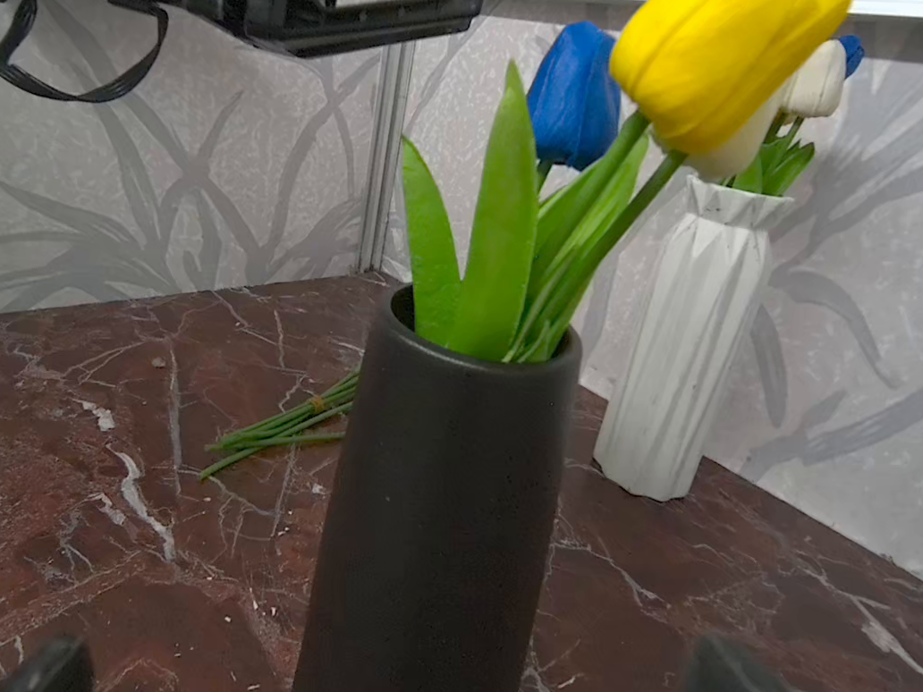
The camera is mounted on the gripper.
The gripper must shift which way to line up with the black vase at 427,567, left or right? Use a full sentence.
Relative to the end effector, the black vase at 427,567 falls on the right.
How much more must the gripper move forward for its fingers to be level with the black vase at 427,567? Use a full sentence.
The fingertips would draw even with the black vase at 427,567 after a forward move of 0.080 m.
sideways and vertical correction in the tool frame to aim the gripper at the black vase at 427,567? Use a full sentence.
The sideways and vertical offset from the gripper's axis to the black vase at 427,567 is 0.017 m to the right and 0.068 m down.
